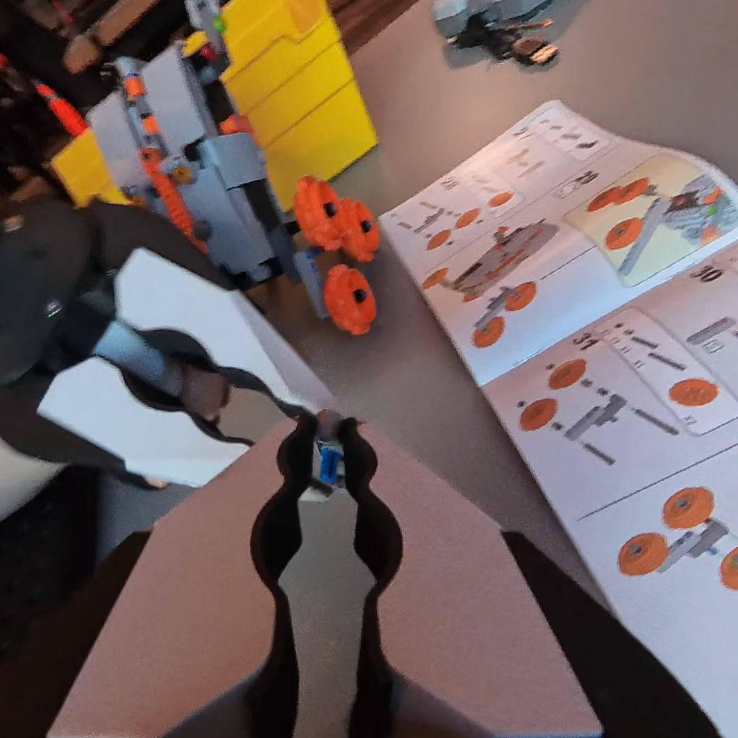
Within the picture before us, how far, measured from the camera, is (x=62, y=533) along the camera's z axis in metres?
0.317

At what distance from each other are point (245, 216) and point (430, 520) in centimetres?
25.1

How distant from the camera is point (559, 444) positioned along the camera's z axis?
8.59 inches

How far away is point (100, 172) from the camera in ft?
1.987

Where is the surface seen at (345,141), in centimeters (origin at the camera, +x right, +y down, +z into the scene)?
(-2.2, -16.5, 46.9)

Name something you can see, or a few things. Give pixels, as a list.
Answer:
- beam (327, 462)

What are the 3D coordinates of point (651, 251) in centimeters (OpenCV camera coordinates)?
(11.6, -4.4, 25.6)

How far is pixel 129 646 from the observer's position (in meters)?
0.067

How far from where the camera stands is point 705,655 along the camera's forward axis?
0.155 m

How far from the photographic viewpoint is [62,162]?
23.23 inches

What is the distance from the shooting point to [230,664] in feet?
0.214

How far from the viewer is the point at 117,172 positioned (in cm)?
31.2
